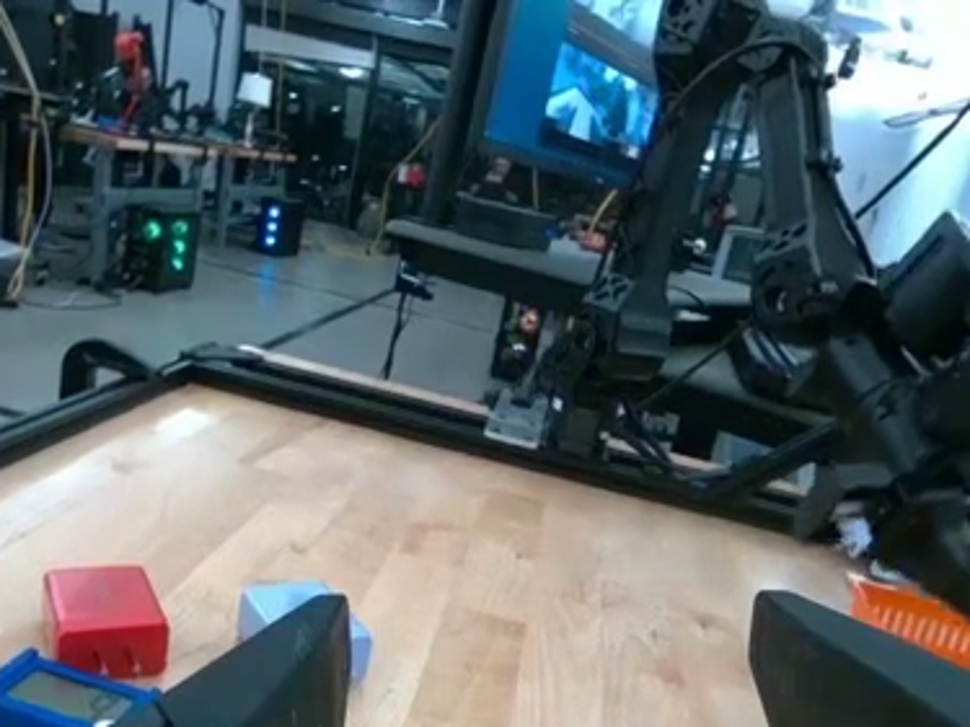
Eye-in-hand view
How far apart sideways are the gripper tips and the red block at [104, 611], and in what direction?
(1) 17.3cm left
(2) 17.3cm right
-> (1)
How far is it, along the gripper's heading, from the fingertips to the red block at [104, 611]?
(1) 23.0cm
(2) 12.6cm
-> (1)
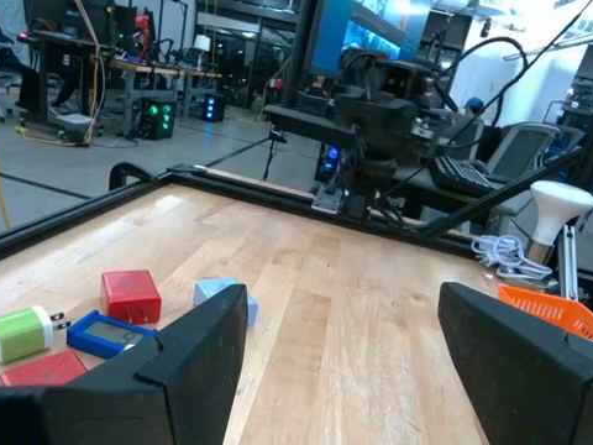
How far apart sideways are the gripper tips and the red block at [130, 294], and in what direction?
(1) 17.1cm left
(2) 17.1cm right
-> (1)
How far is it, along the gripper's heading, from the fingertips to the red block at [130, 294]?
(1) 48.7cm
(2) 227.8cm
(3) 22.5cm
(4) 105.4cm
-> (3)
